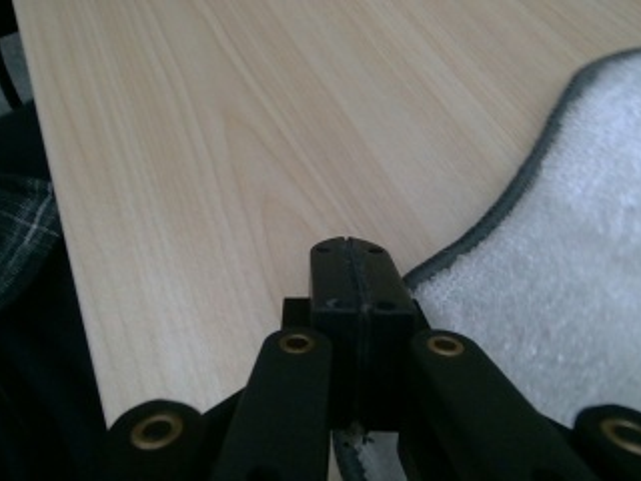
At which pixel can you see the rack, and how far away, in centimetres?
I'd need a view that shows the rack, and this one doesn't.
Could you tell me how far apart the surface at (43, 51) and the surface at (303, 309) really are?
19.1 centimeters
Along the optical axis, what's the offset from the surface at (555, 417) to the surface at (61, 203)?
4.6 centimeters
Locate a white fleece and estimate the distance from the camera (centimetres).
(617, 271), 12.1 centimeters
